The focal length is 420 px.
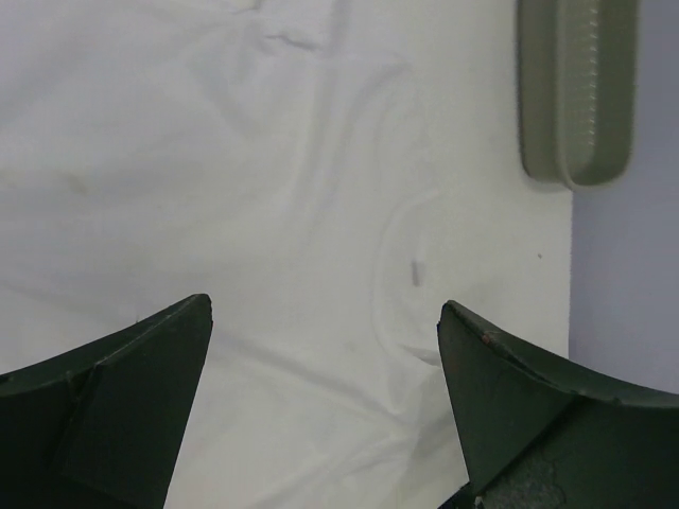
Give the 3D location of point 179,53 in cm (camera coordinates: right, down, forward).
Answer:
(-10.9, -14.3, 28.6)

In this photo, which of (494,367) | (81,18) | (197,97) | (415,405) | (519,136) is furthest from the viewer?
(519,136)

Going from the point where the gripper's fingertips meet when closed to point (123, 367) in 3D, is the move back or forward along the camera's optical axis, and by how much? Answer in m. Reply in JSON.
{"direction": "back", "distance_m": 0.060}

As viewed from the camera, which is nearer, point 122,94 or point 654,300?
point 122,94

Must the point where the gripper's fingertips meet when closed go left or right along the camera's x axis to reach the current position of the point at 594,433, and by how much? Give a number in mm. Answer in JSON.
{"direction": "right", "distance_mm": 41}

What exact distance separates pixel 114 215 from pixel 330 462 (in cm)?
30.0

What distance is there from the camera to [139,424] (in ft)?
0.320

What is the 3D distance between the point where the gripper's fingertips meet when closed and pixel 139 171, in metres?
0.195

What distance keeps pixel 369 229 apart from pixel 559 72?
0.311m

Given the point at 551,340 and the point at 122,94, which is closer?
the point at 122,94

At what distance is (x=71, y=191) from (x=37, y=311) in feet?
0.247

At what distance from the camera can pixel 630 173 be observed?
25.86 inches

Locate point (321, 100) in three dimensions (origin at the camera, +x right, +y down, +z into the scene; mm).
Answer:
(-13, -138, 362)

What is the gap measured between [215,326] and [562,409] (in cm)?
28.6

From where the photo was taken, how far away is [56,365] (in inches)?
3.35

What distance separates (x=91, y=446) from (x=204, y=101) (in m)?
0.271

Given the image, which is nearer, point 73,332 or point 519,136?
point 73,332

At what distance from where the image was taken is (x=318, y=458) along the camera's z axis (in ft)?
1.302

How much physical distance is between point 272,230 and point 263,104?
10.0 centimetres

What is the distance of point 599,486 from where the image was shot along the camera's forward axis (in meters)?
0.060

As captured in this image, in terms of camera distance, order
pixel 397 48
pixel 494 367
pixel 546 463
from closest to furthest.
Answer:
pixel 546 463, pixel 494 367, pixel 397 48

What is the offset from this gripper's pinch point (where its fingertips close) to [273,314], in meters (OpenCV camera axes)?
(-0.049, 0.029, 0.202)

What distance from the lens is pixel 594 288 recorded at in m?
0.731

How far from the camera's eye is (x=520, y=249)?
1.978 ft

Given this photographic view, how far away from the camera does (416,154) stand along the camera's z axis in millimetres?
444

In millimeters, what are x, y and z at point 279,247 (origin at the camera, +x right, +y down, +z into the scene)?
(-48, -10, 349)

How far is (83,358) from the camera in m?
0.088
